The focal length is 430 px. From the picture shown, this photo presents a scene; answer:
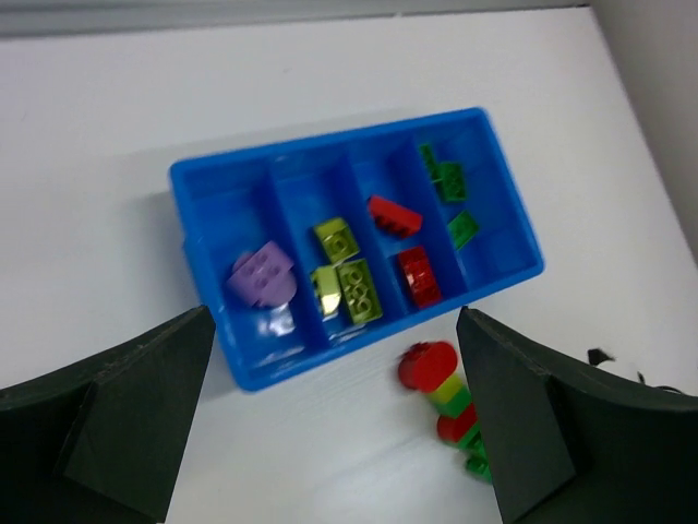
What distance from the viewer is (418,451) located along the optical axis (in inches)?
18.11

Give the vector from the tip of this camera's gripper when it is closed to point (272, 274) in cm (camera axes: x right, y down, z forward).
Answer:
(-6.6, -0.8, 23.5)

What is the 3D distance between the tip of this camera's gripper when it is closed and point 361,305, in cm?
30.0

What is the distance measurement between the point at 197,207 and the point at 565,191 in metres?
0.504

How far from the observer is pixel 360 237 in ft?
1.480

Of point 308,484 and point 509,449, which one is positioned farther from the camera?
point 308,484

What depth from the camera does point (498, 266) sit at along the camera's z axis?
0.517 m

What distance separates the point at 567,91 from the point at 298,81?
439 millimetres

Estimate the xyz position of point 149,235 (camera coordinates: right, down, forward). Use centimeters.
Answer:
(-19.4, -2.6, 40.6)

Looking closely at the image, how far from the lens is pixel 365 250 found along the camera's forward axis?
0.448 m

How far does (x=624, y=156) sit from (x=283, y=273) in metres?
0.608

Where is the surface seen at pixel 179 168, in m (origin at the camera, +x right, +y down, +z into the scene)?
(-0.142, -0.076, 0.347)

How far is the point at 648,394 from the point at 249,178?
1.291 ft

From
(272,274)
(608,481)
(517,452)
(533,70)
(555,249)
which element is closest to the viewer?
(608,481)

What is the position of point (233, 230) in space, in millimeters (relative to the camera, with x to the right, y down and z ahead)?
(-120, -32, 431)

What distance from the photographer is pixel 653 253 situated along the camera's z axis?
661 millimetres

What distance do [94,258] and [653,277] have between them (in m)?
0.746

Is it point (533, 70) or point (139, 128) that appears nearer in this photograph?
point (139, 128)

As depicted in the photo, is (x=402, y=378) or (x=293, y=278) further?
(x=402, y=378)

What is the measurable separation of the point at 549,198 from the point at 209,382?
503 mm

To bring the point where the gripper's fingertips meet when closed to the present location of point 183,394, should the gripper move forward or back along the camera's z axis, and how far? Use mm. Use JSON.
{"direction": "back", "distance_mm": 25}

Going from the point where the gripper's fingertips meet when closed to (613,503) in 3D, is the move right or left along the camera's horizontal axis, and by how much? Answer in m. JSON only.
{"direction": "right", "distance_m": 0.048}

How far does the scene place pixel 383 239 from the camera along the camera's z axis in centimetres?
48.6

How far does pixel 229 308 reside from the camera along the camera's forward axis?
1.345ft

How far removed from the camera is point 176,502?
372 mm

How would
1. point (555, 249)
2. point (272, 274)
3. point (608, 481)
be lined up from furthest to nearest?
point (555, 249), point (272, 274), point (608, 481)

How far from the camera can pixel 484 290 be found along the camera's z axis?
43.1cm
